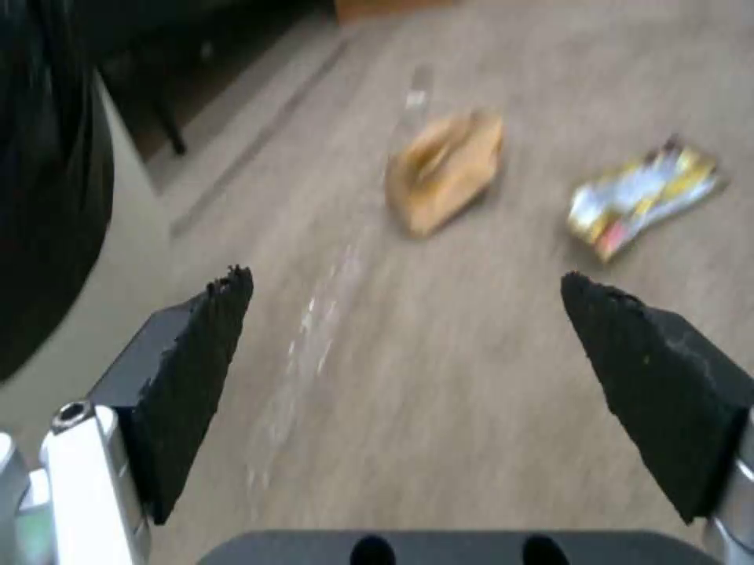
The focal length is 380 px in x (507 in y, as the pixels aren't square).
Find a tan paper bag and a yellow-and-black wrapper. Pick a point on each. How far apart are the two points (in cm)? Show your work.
Tan paper bag: at (444, 169), depth ≈ 49.3 cm
Yellow-and-black wrapper: at (641, 197), depth ≈ 42.2 cm
Difference in the image plane ≈ 21.1 cm
Depth difference = 49.3 - 42.2 = 7.1 cm
Straight-line distance = √(difference in the image plane² + depth difference²) = √(21.1² + 7.1²) = 22.3 cm
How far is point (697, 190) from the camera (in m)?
0.417
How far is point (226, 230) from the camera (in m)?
0.623
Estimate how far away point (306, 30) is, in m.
1.264
